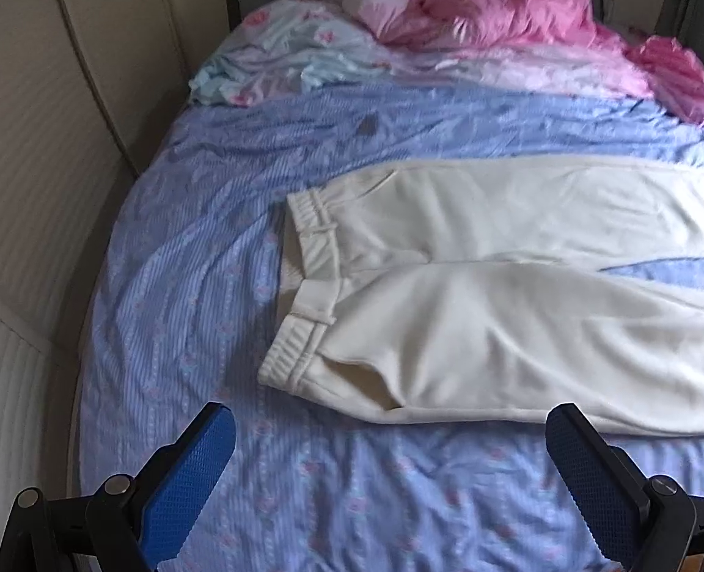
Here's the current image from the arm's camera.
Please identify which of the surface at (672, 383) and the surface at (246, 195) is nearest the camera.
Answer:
surface at (672, 383)
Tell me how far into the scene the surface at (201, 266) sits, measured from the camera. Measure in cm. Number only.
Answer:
51.4
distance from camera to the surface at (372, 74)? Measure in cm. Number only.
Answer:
74.2
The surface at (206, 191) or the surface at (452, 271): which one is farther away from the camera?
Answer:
surface at (206, 191)
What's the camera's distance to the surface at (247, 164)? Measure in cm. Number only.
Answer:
61.0
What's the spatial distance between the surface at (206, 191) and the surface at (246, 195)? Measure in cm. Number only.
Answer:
8.3
